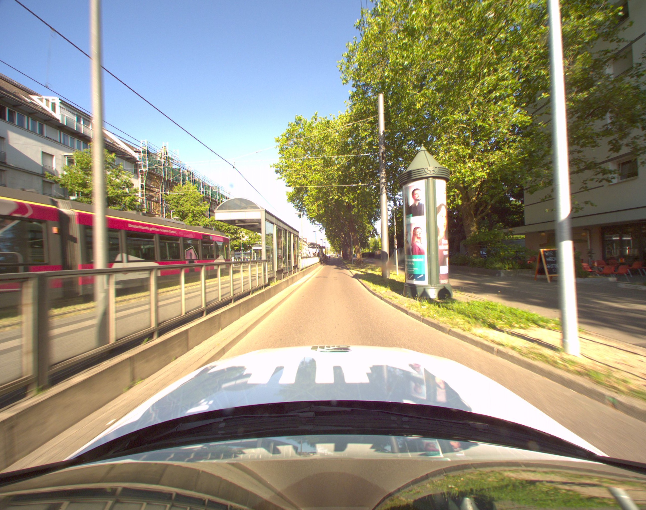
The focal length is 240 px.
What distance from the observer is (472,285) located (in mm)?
10036

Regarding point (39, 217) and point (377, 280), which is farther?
point (377, 280)

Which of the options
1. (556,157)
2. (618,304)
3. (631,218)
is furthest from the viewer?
(631,218)

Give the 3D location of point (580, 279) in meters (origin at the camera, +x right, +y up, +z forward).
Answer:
(10.12, -1.02, 9.68)

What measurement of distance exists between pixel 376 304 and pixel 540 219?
1832 cm

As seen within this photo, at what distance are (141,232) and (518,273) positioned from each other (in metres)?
18.0

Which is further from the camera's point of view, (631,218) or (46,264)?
(631,218)

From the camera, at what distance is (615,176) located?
13.6 meters

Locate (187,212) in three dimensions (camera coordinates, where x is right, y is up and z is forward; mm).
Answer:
(-21052, 6062, 36241)

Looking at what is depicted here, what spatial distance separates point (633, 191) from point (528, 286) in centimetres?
1000

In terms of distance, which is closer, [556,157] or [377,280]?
[556,157]

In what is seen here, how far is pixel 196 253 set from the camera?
14336 millimetres

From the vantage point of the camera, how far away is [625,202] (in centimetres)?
1290

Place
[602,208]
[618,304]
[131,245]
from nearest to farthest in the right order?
[618,304] → [131,245] → [602,208]

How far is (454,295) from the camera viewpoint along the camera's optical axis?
24.4 feet

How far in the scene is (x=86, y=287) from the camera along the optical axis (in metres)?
7.92

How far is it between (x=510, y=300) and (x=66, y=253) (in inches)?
519

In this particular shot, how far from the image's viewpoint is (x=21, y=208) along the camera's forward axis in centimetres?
634

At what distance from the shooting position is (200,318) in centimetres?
416

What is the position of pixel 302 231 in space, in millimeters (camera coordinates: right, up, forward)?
(-2053, 1738, 19589)

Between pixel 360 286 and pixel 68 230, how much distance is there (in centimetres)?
1114

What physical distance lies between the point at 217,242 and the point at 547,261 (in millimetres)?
18271

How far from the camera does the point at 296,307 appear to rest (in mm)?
7404
